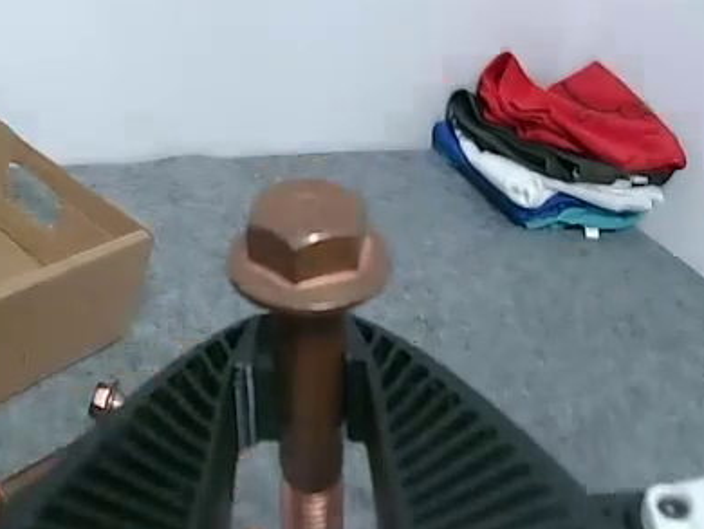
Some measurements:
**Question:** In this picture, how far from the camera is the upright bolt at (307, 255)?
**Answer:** 10.4 cm

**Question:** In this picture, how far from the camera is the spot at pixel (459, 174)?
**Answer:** 74.2 cm

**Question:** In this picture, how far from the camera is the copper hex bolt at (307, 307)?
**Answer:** 10.7 cm

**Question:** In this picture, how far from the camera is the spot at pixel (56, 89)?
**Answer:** 51.9 cm

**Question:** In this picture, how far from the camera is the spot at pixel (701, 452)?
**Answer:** 51.0 cm

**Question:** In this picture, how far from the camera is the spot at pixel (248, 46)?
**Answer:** 58.1 cm

